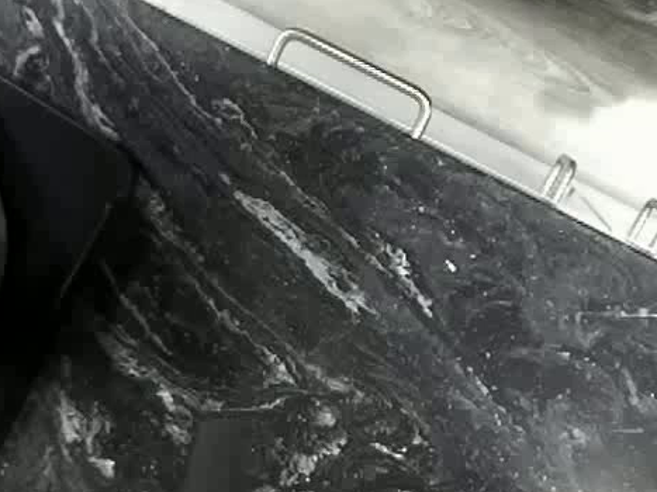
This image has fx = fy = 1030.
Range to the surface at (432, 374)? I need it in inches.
Approx. 21.4 in

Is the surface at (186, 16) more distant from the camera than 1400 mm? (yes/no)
No

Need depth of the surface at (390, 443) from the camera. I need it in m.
Approx. 0.551 m

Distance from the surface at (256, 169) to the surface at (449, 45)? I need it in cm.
Approx. 11.5 cm

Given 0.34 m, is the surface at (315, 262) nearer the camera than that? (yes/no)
No

